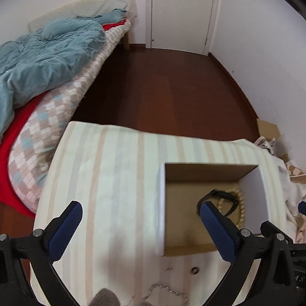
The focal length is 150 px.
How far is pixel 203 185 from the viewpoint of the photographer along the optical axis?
0.254 metres

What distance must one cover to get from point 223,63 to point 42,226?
211.8 centimetres

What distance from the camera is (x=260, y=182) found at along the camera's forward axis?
19.5 centimetres

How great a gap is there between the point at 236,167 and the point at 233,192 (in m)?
0.070

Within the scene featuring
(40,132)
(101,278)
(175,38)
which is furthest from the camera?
(175,38)

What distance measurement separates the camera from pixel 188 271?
0.174 m

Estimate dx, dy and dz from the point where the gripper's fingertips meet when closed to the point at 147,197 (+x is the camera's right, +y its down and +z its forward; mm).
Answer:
(2, 36, 110)

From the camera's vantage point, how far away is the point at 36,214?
0.194 meters

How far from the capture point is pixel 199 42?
1.600 metres

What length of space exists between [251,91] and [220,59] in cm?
83.9

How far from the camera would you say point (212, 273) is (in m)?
0.170

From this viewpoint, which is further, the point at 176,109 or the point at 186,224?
the point at 176,109

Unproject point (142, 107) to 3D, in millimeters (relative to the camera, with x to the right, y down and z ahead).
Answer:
(-73, -327, 992)

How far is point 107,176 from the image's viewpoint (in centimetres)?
25.3

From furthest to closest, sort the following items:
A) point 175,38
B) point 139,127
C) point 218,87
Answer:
point 175,38, point 218,87, point 139,127

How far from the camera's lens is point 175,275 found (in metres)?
0.170

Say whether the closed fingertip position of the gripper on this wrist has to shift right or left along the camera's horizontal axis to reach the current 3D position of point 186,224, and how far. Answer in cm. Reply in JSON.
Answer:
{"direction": "right", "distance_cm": 7.0}

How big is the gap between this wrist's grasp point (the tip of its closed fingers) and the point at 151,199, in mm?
116

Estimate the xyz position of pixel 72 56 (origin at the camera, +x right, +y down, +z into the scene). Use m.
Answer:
(-0.277, -0.351, 0.370)

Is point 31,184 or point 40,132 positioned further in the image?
point 40,132

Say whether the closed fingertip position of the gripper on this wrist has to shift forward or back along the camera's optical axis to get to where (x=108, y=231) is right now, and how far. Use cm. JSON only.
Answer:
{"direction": "forward", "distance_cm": 7.4}

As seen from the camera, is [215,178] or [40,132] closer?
[215,178]

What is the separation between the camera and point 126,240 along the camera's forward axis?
19.7cm

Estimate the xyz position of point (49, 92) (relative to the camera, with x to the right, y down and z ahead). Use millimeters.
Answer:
(-329, -202, 347)

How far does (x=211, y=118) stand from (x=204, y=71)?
0.852m

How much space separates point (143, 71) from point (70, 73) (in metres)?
1.084

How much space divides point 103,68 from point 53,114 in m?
1.305
